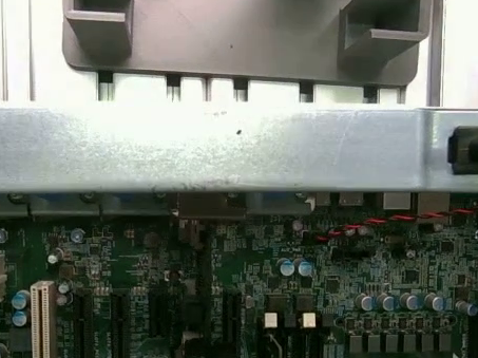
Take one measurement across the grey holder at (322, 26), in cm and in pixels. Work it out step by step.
Physical size ≈ 19.4 cm
Edges: (63, 29), (427, 29)
Size in the image = 427 − 63 = 364 px
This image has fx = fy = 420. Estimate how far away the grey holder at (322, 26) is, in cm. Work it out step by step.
Distance = focal length × physical size / size in the image = 420 × 19.4 / 364 = 22.4 cm
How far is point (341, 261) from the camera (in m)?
0.231
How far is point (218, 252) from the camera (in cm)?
23.0
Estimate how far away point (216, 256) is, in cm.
23.0
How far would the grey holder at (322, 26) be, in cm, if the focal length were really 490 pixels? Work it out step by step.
Distance = focal length × physical size / size in the image = 490 × 19.4 / 364 = 26.1 cm
